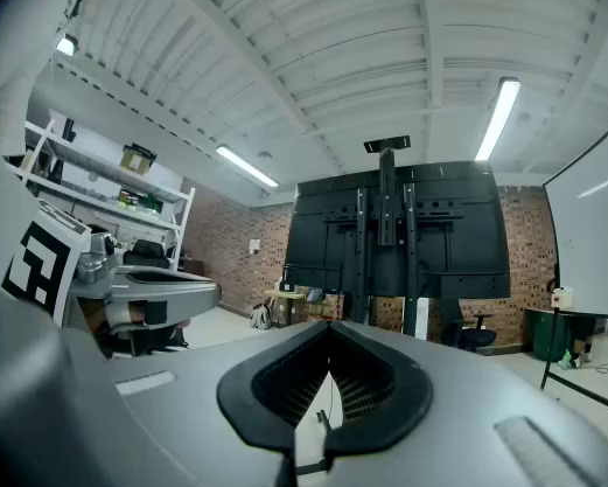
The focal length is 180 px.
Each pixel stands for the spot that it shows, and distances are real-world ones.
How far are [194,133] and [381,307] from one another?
3701 mm

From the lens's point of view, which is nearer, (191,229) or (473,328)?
(473,328)

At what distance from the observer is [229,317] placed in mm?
3444

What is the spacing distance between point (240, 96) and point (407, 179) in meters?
1.980

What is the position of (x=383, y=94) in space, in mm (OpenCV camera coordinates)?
(758, -1526, 1315)

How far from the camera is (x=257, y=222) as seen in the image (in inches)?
156.17

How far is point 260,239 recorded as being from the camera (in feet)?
12.505

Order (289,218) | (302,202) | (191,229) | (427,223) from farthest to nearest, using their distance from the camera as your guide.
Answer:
(191,229) > (289,218) > (302,202) > (427,223)

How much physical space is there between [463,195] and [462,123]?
162.3 cm

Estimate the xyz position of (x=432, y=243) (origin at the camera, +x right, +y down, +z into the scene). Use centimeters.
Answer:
(54.8, 0.5, 63.2)

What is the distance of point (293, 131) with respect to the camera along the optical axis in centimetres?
205.6

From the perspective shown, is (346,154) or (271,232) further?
(271,232)

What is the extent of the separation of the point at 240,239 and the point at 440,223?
4.066 m

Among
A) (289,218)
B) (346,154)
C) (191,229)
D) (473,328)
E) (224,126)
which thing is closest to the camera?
(473,328)

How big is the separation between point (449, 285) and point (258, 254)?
357.1cm

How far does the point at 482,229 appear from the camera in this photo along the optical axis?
514mm

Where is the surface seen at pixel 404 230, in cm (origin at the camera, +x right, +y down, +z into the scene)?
(42.2, -5.2, 66.3)

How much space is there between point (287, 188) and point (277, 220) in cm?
69.7

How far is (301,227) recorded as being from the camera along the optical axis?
3.427 feet

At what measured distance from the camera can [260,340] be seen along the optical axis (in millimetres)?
83

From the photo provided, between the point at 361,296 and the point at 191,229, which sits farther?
the point at 191,229

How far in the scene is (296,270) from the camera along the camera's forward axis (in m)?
0.986

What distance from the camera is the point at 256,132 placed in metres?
2.173
